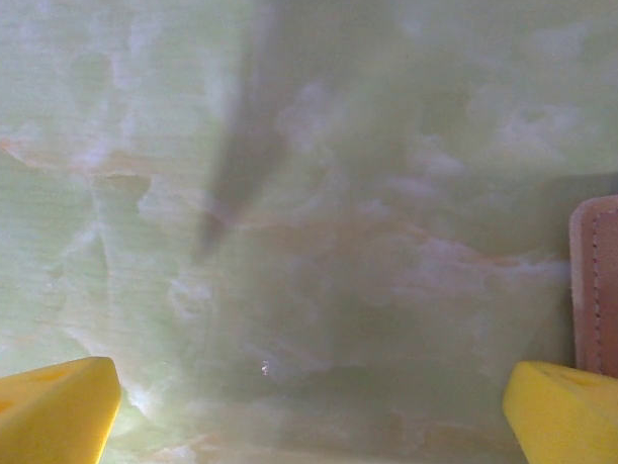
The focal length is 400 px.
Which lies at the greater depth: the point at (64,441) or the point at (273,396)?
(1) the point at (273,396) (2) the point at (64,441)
1
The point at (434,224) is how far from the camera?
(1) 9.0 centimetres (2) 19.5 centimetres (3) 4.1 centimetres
1
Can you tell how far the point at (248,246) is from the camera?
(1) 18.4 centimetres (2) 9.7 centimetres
2
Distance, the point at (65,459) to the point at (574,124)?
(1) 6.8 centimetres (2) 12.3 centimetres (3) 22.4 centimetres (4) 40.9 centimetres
2
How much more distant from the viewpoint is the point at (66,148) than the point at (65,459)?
2.5 centimetres
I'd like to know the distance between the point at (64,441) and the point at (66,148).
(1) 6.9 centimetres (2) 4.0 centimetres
1
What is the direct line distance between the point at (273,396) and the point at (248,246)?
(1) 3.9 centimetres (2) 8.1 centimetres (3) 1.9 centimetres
1
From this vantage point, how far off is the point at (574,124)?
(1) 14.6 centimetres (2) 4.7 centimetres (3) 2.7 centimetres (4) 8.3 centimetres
4
